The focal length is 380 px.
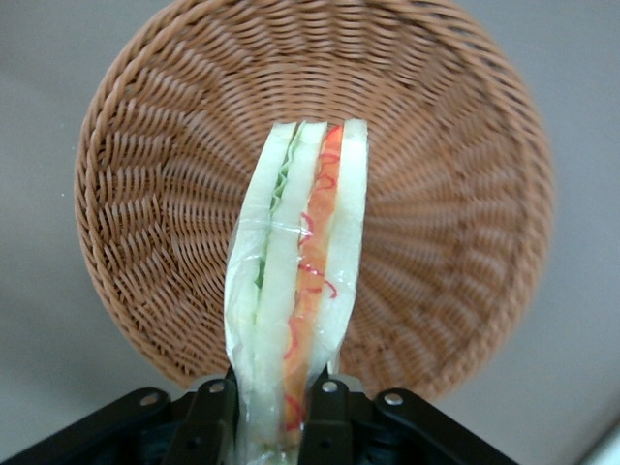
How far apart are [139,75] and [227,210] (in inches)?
3.98

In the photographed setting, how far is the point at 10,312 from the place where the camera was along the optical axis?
0.324 m

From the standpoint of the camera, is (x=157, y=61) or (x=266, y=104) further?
(x=266, y=104)

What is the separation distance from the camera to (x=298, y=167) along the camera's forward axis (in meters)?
0.167

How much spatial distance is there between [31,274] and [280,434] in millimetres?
297

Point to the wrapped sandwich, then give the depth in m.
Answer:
(295, 292), 0.139 m

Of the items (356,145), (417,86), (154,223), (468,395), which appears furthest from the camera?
(468,395)

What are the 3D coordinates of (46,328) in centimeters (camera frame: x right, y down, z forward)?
(-23.2, 8.0, 32.6)

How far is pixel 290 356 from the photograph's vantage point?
0.425ft

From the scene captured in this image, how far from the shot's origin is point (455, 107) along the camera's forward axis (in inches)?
9.02

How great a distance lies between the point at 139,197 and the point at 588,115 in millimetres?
314

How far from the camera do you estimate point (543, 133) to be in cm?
20.3

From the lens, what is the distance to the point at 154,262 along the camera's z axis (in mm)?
279

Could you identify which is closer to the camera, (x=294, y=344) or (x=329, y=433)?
(x=329, y=433)

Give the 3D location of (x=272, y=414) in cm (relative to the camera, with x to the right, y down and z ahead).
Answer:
(-1.3, 5.8, 12.4)

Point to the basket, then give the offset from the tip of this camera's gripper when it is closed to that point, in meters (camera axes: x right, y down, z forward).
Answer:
[145, 194], offset (-0.107, -0.083, 0.104)

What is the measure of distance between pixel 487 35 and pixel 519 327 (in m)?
0.218

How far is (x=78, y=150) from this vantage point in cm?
22.9

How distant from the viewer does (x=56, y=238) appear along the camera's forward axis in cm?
30.3
